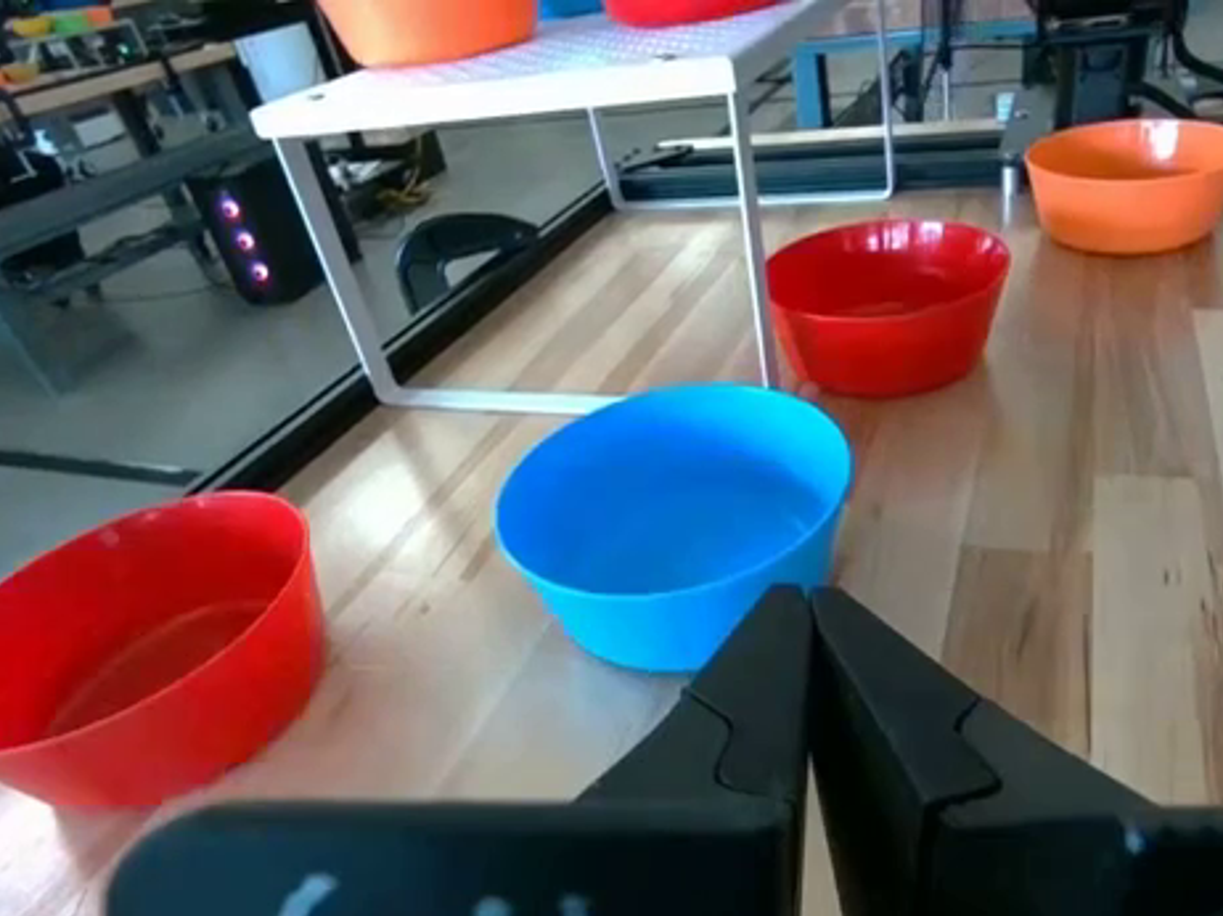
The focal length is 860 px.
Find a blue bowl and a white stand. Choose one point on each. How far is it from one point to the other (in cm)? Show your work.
Blue bowl: at (671, 504), depth ~ 33.7 cm
White stand: at (594, 64), depth ~ 32.9 cm
Difference across the image ~ 17.2 cm
Depth difference = 33.7 - 32.9 = 0.8 cm
Distance = sqrt(difference across the image**2 + depth difference**2) = sqrt(17.2**2 + 0.8**2) = 17.2 cm
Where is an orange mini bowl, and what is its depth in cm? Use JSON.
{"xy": [1160, 199], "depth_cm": 44.7}
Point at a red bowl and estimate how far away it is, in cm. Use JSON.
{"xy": [125, 671], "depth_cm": 30.7}
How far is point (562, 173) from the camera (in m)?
3.445
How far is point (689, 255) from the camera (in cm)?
57.6
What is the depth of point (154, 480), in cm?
215.4
